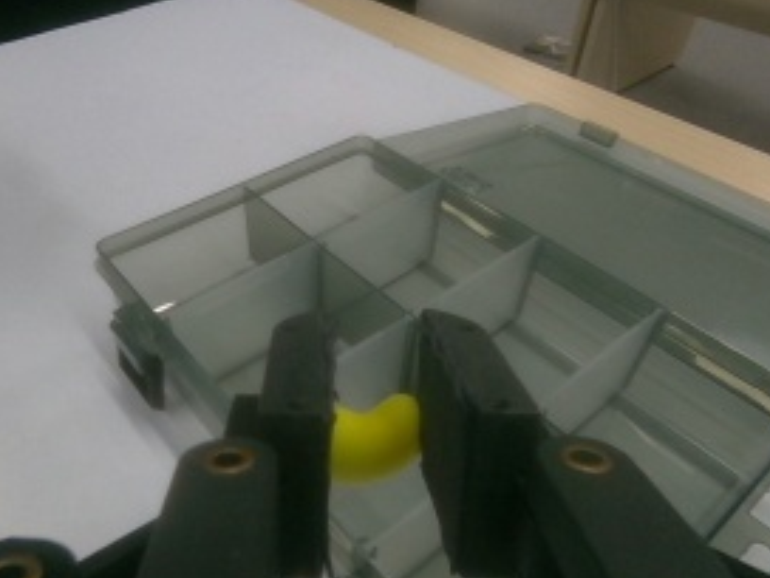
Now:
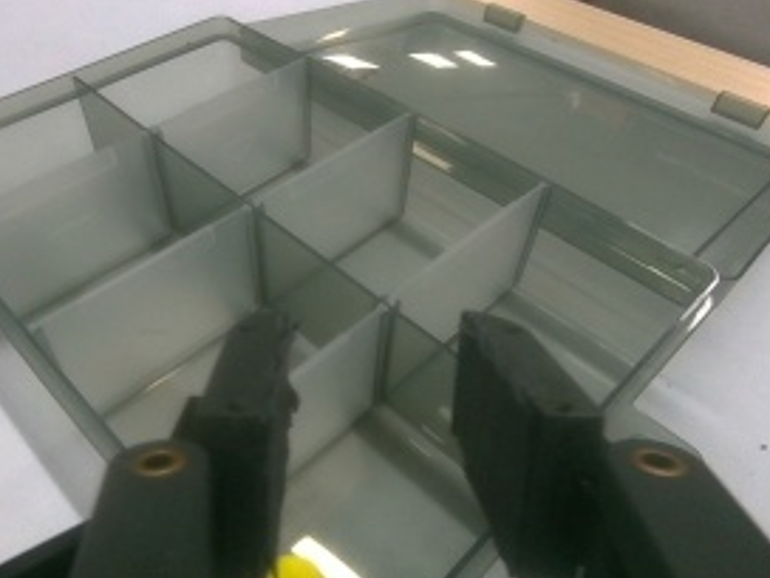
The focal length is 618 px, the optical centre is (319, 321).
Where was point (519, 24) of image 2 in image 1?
[612, 140]
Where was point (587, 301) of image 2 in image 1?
[691, 409]
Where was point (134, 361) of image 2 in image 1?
hidden
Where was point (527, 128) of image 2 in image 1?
[625, 241]
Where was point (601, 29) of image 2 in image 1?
[683, 141]
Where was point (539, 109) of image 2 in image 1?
[634, 222]
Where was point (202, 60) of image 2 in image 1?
[344, 172]
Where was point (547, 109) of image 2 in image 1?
[642, 223]
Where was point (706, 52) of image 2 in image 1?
out of view
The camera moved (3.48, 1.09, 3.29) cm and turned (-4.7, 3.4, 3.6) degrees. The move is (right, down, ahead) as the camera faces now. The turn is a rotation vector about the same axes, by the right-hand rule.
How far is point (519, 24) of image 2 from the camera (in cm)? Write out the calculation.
Same point in image 1: (612, 140)
Lens distortion: small
Corrected for the turn = (612, 140) rotated by (4.7, -3.4, -3.6) degrees = (563, 72)
Shift in y = 72 - 24 = 48 px
Pixels from centre = 72 - 321 = -249 px
Depth = (focal length * move down - pixels from centre * move ahead) / shift = (618 * 1.09 - (-249) * 3.29) / 48 = (673.62 - (-819.21)) / 48 = 1492.83 / 48 = 31.1 cm
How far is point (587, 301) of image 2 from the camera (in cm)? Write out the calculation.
Same point in image 1: (691, 409)
Lens distortion: small
Corrected for the turn = (691, 409) rotated by (4.7, -3.4, -3.6) degrees = (643, 334)
Shift in x = 643 - 587 = 56 px
Pixels from centre = 643 - 319 = 324 px
Depth = (focal length * move right - pixels from centre * move ahead) / shift = (618 * 3.48 - 324 * 3.29) / 56 = (2150.64 - 1065.96) / 56 = 1084.68 / 56 = 19.4 cm
